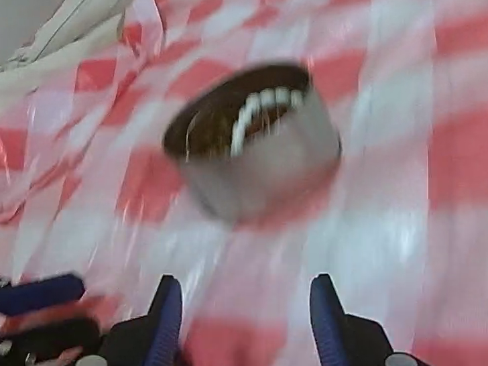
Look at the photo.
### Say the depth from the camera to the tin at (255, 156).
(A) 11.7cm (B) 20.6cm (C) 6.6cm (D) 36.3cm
B

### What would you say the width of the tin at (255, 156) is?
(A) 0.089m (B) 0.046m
A

